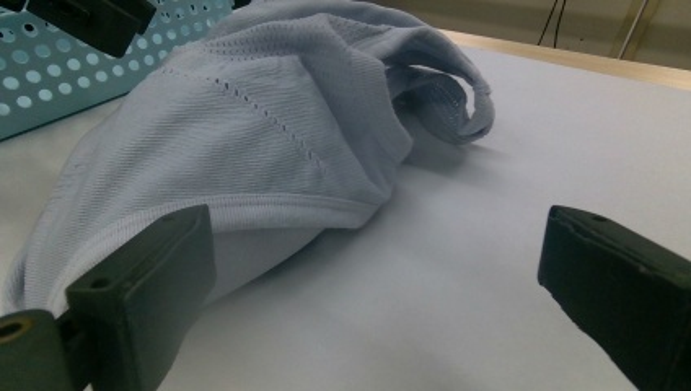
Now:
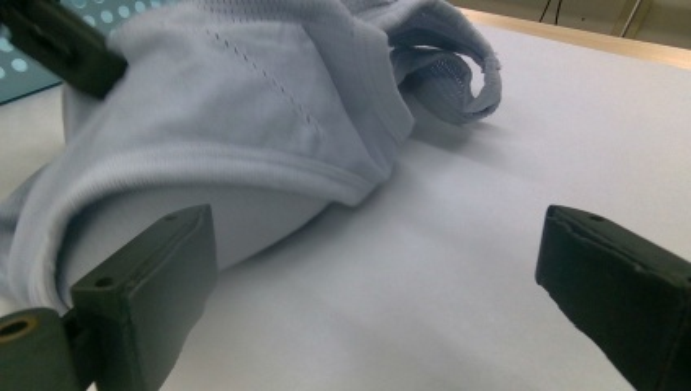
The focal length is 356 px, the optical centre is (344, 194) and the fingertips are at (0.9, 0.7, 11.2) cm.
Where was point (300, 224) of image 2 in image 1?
[303, 244]
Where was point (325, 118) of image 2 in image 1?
[325, 151]
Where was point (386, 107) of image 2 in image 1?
[385, 132]
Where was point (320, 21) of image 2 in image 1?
[317, 52]
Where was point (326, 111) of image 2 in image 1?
[327, 144]
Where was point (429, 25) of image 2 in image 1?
[422, 50]
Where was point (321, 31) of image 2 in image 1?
[319, 62]
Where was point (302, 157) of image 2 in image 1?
[306, 194]
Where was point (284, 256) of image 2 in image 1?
[288, 278]
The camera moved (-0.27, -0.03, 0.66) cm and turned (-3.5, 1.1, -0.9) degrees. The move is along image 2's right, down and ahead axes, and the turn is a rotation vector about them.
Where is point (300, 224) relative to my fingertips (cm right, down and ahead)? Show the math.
Match in image 1: (303, 244)
Lens distortion: small
Without the rotation = (303, 244) rotated by (3.5, -1.1, 0.9) degrees = (296, 221)
Shift in x = 296 − 300 = -4 px, too small to triangulate
Depth ≈ 16.4 cm
Right of the camera = (x − centre x) × depth / focal length = (300 − 344) × 16.4 / 356 = -2.0 cm
Down from the camera = (y − centre y) × depth / focal length = (224 − 194) × 16.4 / 356 = 1.4 cm
Offset = (right, down, depth) − fingertips = (-2.0, 1.4, 16.4) − (0.9, 0.7, 11.2) = (-2.9, 0.7, 5.2) cm
Would closing now pinch that exact spot? no
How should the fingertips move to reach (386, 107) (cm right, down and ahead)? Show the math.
Match in image 1: (385, 132)
Lens distortion: small
Without the rotation = (385, 132) rotated by (3.5, -1.1, 0.9) degrees = (380, 110)
Shift in x = 380 − 386 = -6 px, too small to triangulate
Depth ≈ 17.2 cm
Right of the camera = (x − centre x) × depth / focal length = (386 − 344) × 17.2 / 356 = 2.0 cm
Down from the camera = (y − centre y) × depth / focal length = (107 − 194) × 17.2 / 356 = -4.2 cm
Offset = (right, down, depth) − fingertips = (2.0, -4.2, 17.2) − (0.9, 0.7, 11.2) = (1.1, -4.9, 6.0) cm
Would closing now pinch that exact spot? no
